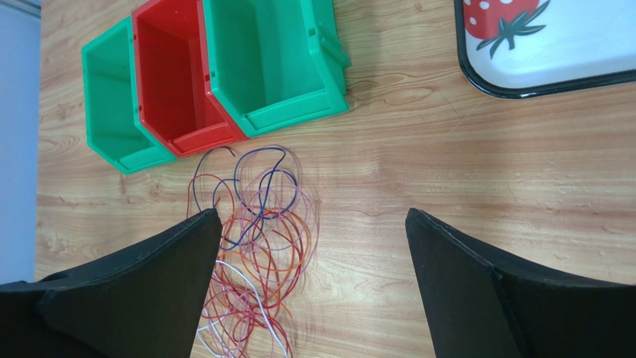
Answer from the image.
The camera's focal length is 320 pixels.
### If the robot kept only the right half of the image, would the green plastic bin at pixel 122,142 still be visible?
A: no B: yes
A

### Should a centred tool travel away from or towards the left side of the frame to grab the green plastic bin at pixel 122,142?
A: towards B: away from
A

